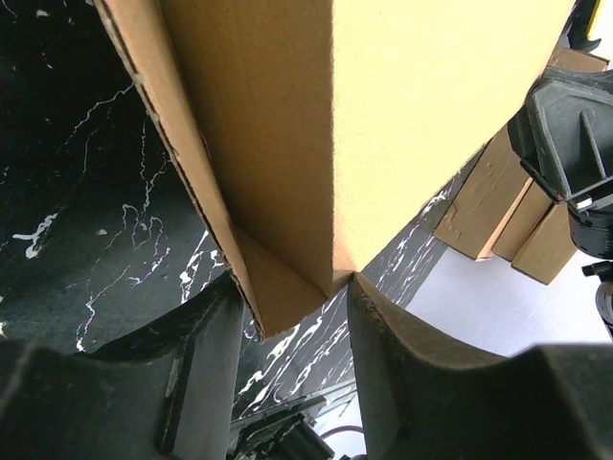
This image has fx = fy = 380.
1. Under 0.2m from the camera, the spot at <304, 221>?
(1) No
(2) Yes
2
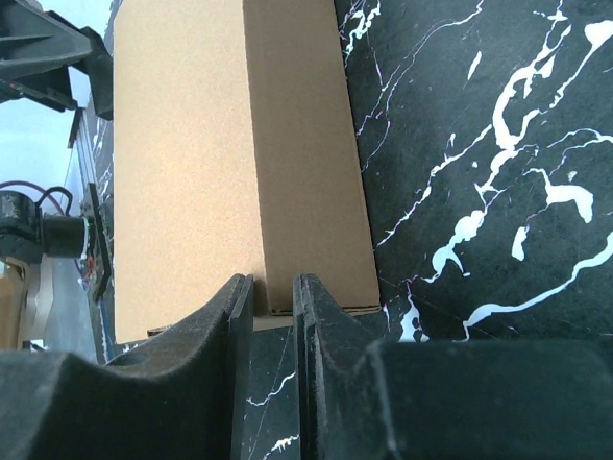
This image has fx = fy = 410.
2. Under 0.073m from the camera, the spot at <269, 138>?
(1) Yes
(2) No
2
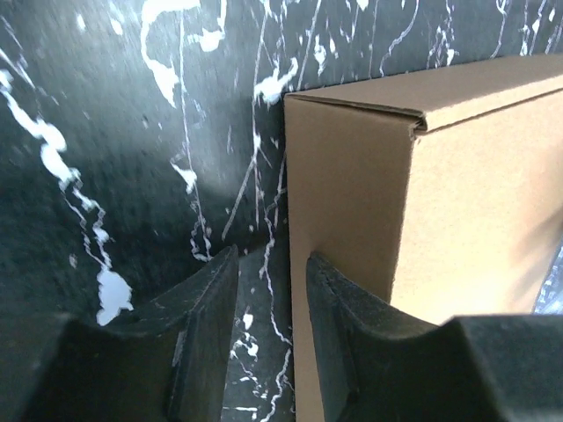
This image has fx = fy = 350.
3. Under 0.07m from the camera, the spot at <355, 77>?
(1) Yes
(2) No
2
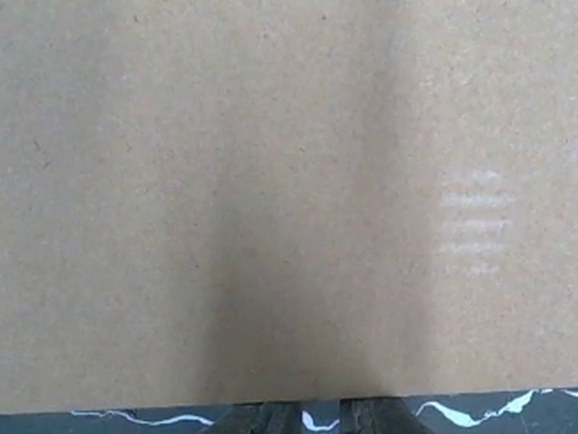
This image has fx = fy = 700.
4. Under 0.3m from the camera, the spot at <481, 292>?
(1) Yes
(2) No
1
